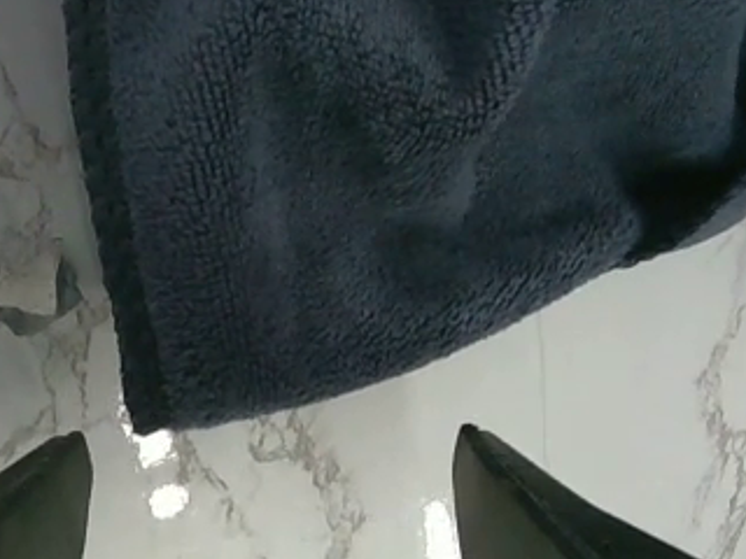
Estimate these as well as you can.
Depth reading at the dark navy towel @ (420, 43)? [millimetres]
around 119 mm
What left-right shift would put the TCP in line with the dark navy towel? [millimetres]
right by 20 mm
